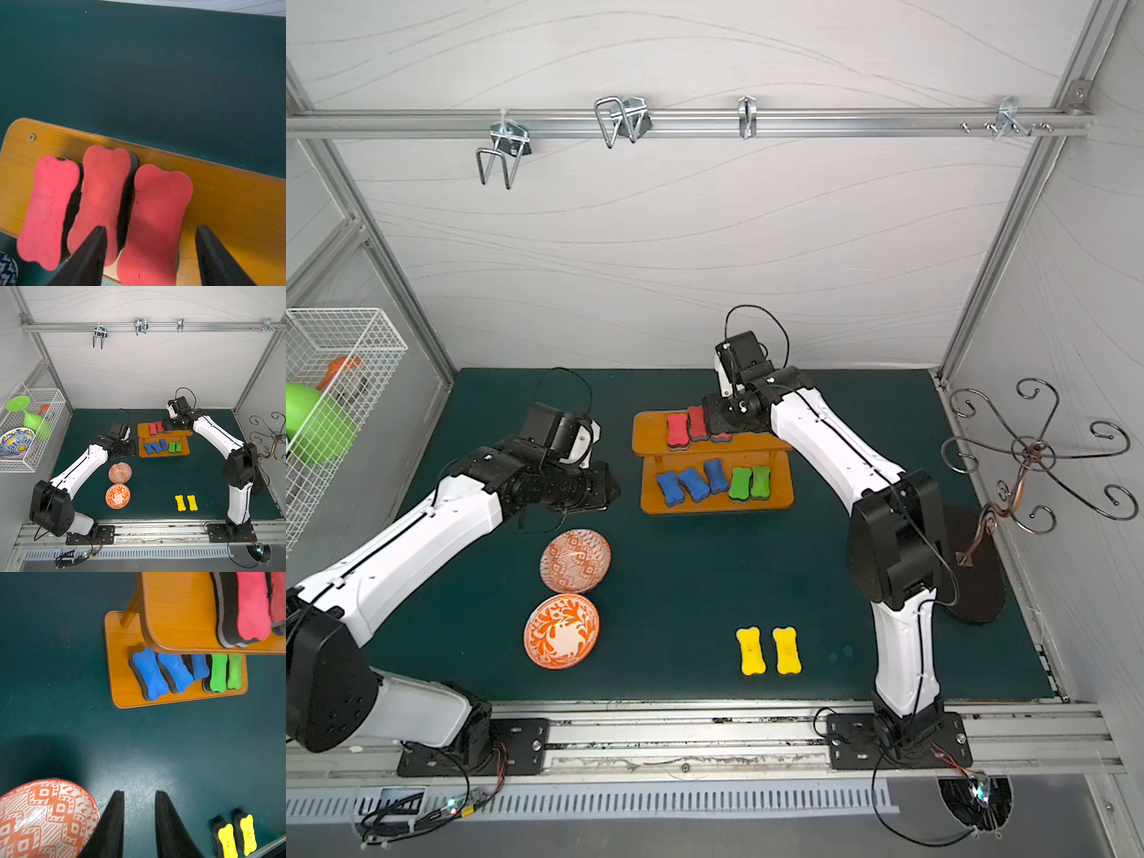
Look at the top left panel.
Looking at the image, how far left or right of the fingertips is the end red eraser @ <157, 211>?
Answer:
Roughly 3 mm to the right.
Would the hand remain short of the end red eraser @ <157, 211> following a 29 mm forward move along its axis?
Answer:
no
